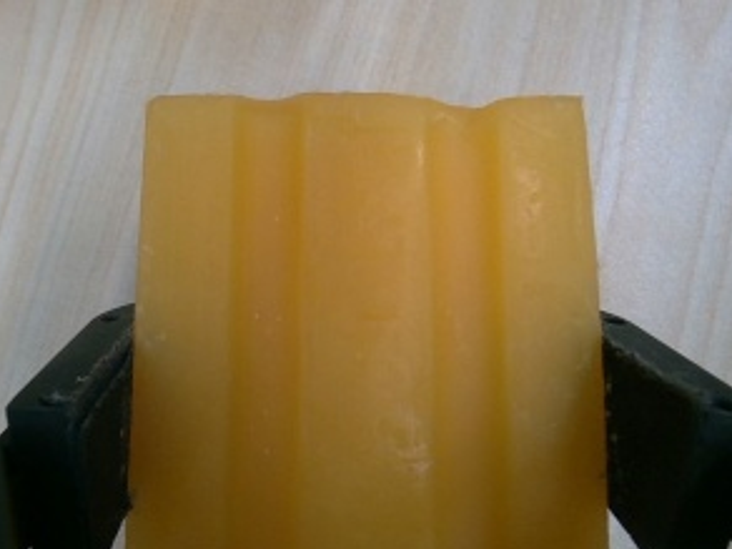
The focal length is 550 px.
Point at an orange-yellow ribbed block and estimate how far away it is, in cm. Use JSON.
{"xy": [372, 364], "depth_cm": 7.4}
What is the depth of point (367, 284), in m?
0.074
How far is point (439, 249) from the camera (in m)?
0.076
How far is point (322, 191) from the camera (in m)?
0.076
